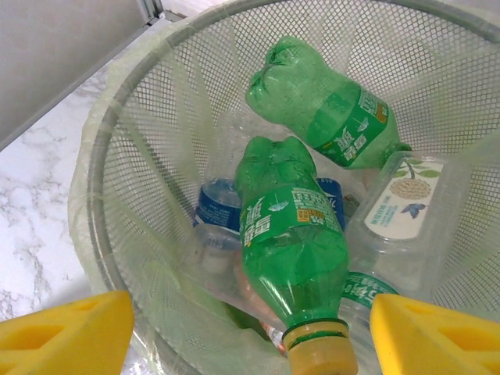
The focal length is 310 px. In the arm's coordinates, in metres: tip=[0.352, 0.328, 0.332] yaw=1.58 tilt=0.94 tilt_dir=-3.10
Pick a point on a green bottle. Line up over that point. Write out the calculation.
Green bottle: at (293, 250)
Where the gripper would land: (265, 346)
Error right in the picture ≈ 0.018 m
Error up in the picture ≈ 0.035 m
Picture right, in the arm's axes = (cos(yaw), sin(yaw)) = (cos(1.58), sin(1.58)) = (-0.009, 1.000)
Picture up, in the arm's axes = (-sin(yaw), cos(yaw)) = (-1.000, -0.009)
Move = error right · picture right + error up · picture up = 0.018 · (-0.009, 1.000) + 0.035 · (-1.000, -0.009) = (-0.035, 0.018) m
Goal = tip + move = (0.352, 0.328) + (-0.035, 0.018) = (0.317, 0.346) m
Length of the move = √((-0.035)² + 0.018²) = 0.039 m
Already lined up (within 0.02 m)? 0.039 ≥ 0.02, so no
